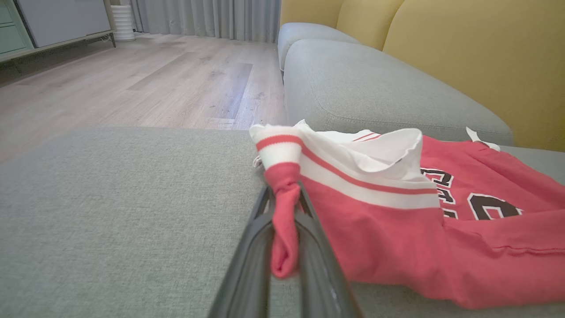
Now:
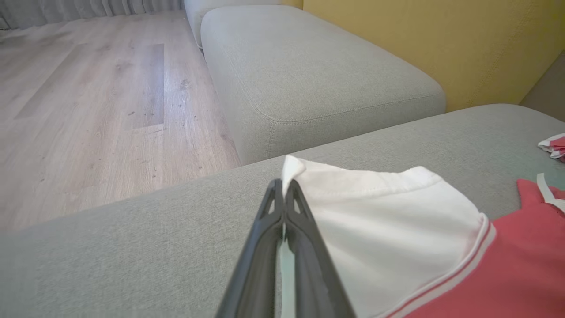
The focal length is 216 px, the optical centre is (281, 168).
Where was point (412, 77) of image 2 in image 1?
[479, 113]
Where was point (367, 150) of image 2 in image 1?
hidden
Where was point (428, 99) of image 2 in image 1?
[494, 135]
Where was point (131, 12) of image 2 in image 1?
[234, 38]
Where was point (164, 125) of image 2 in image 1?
[234, 120]
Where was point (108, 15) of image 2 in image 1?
[216, 36]
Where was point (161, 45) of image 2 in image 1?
[250, 64]
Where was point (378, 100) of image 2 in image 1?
[437, 121]
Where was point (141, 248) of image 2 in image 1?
[208, 145]
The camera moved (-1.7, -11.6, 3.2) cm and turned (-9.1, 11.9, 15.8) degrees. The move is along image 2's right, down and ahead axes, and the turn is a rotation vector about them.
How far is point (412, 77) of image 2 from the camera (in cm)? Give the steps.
In image 1: (479, 113)
Lens distortion: too large to triangulate
Depth ≈ 57.1 cm
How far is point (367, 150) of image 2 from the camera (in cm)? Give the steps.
In image 1: hidden, so can't triangulate
Depth ≈ 33.0 cm
